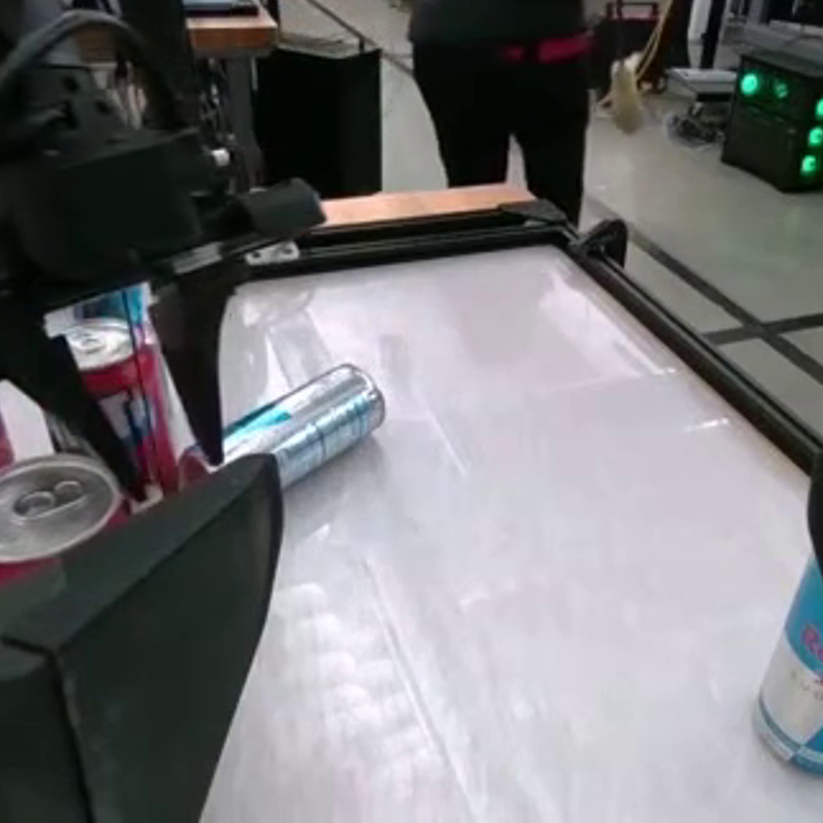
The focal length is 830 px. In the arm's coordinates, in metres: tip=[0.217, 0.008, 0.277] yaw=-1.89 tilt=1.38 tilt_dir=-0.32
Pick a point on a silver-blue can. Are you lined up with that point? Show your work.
Silver-blue can: pixel (296, 424)
Going straight down, the gripper lands: below the image
Error right in the image ≈ -0.118 m
Error up in the image ≈ 0.342 m
Image right, in the arm's axes = (cos(yaw), sin(yaw)) = (cos(-1.89), sin(-1.89)) = (-0.314, -0.949)
Image up, in the arm's axes = (-sin(yaw), cos(yaw)) = (0.949, -0.314)
Move = error right × image right + error up × image up = -0.118 × (-0.314, -0.949) + 0.342 × (0.949, -0.314) = (0.362, 0.005) m
Goal = tip + move = (0.217, 0.008) + (0.362, 0.005) = (0.579, 0.013) m
Length of the move = √(0.362² + 0.005²) = 0.362 m
Lined up (within 0.02 m)? 0.362 ≥ 0.02, so no
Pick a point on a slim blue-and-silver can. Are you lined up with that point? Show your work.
Slim blue-and-silver can: pixel (819, 668)
Going straight down, the gripper lands: below the image
Error right in the image ≈ 0.142 m
Error up in the image ≈ 0.151 m
Image right, in the arm's axes = (cos(yaw), sin(yaw)) = (cos(-1.89), sin(-1.89)) = (-0.314, -0.949)
Image up, in the arm's axes = (-sin(yaw), cos(yaw)) = (0.949, -0.314)
Move = error right × image right + error up × image up = 0.142 × (-0.314, -0.949) + 0.151 × (0.949, -0.314) = (0.099, -0.182) m
Goal = tip + move = (0.217, 0.008) + (0.099, -0.182) = (0.316, -0.174) m
Length of the move = √(0.099² + (-0.182)²) = 0.207 m
Lined up (within 0.02 m)? 0.207 ≥ 0.02, so no
